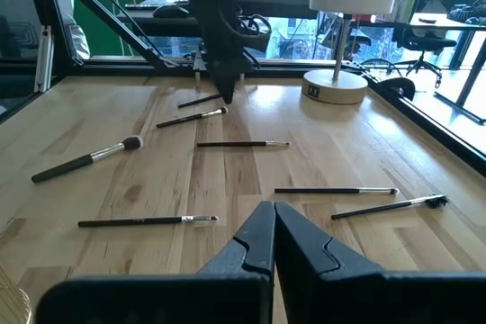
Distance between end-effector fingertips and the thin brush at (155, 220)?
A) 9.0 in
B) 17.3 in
A) 9.0 in
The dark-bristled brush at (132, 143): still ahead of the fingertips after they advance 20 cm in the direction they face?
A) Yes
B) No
A) Yes
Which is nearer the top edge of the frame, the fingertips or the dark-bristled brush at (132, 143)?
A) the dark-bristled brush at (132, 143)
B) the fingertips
A) the dark-bristled brush at (132, 143)
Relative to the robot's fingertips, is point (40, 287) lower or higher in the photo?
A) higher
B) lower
B) lower
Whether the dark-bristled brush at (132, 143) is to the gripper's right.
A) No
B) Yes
A) No
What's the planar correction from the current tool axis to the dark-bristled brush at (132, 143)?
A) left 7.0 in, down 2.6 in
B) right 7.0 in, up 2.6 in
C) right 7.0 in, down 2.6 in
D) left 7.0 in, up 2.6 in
A) left 7.0 in, down 2.6 in
